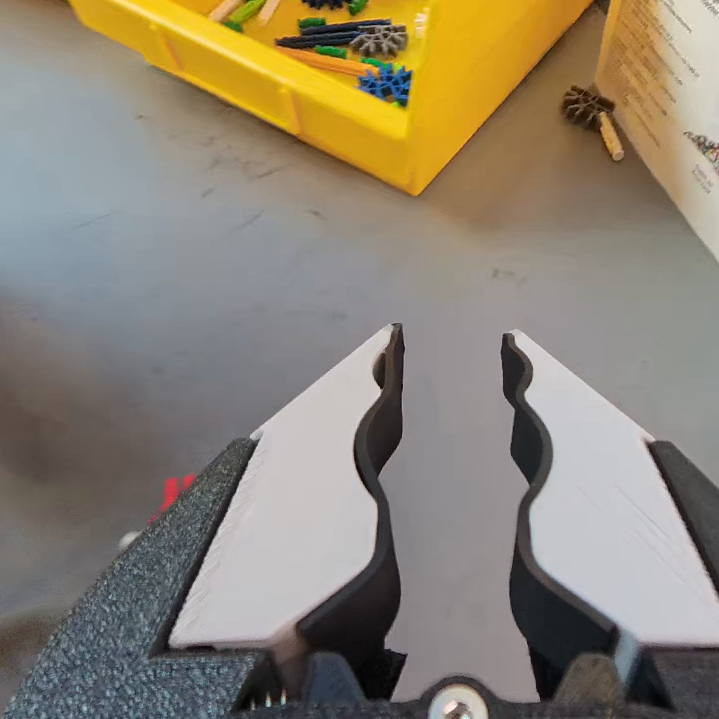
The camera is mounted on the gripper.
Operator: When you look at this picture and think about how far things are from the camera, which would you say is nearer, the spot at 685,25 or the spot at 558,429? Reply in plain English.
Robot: The spot at 558,429, I think.
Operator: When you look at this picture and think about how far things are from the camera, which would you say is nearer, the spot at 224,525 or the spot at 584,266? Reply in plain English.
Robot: The spot at 224,525, I think.
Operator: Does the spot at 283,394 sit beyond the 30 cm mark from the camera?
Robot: no
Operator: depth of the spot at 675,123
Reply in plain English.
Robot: The spot at 675,123 sits about 23.4 cm away.
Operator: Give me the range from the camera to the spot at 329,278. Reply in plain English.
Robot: About 25.1 cm from the camera.
